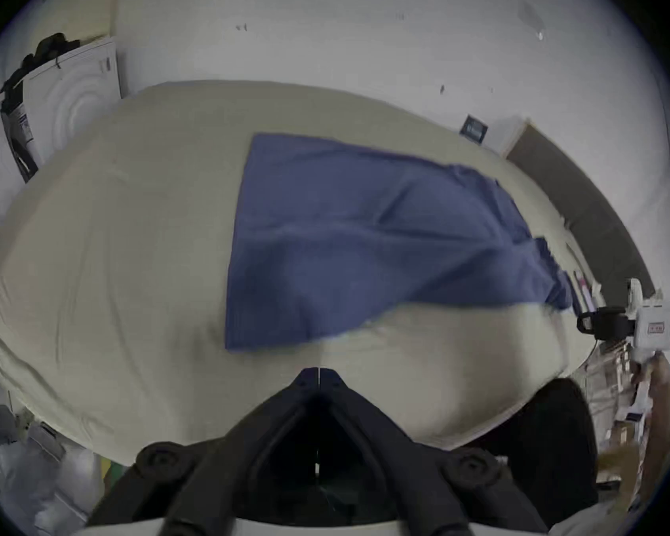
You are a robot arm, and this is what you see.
> Could you estimate how far the surface at (389, 86) is from the camera, in metres? A rough figure will do.
0.84m
> How far back from the lens is the surface at (229, 96), in metres? A rough figure will do.
0.48m
> What's the z-distance of the surface at (142, 158) from the camera, in metres? A rough figure will do.
0.26m
> Estimate depth: the surface at (415, 224). Use metres. A rough figure will do.
0.31m
> Is the surface at (499, 176) nearer than 1m to the camera or not?
yes
> Estimate the camera's range to the surface at (263, 279). Use metres. A rough figure will do.
0.20m
> What's the as-the-crow-flies distance from the surface at (415, 99) to the surface at (499, 176), in metres? A rough figure will do.
0.59m
